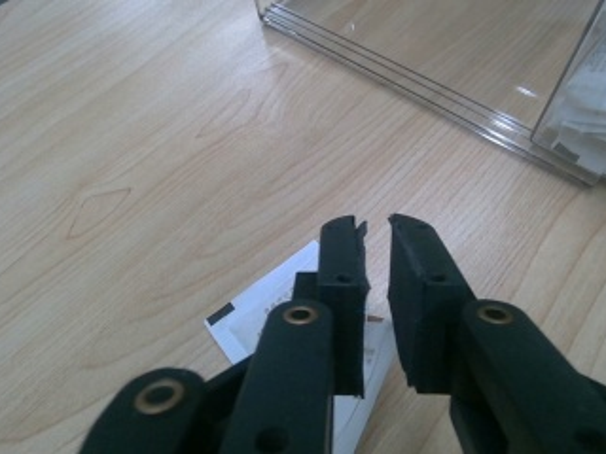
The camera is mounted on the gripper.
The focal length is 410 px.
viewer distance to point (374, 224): 16cm.
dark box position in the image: Dark box not visible.
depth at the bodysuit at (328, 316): Not in view.
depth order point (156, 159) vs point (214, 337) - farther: Point (156, 159).
